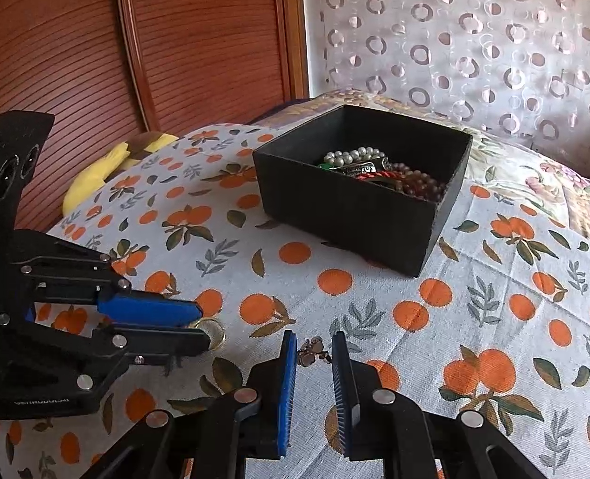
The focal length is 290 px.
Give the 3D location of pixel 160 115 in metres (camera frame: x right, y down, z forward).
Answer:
(-0.442, -0.413, 0.809)

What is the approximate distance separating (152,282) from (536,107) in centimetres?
210.3

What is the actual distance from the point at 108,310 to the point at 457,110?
2.109 m

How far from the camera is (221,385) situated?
13.0 centimetres

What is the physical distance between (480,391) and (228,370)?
132 millimetres

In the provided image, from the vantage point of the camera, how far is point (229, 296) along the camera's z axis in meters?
0.173

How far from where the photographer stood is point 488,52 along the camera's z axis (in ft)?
3.942

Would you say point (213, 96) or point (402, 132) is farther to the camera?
point (213, 96)

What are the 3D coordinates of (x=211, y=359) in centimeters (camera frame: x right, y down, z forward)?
(-4.6, 6.4, 14.2)

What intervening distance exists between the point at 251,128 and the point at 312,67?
2.082 meters

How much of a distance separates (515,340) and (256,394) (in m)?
0.147

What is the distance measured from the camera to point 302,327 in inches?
5.96

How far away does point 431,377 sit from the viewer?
119 millimetres

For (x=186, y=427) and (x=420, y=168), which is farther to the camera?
(x=420, y=168)

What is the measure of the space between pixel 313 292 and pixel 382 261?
4.8 centimetres

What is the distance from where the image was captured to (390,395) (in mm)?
71

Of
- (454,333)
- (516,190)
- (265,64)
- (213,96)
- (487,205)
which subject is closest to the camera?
(454,333)

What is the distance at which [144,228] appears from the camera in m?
0.241

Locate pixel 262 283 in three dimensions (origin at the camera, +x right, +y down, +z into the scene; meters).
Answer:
(-0.021, 0.027, 0.177)

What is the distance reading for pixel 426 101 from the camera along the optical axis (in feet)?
5.577

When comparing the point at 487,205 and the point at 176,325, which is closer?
the point at 176,325

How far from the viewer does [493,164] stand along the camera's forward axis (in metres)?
0.796

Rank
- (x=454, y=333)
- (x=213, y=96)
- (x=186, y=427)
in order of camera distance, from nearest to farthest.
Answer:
(x=186, y=427)
(x=454, y=333)
(x=213, y=96)
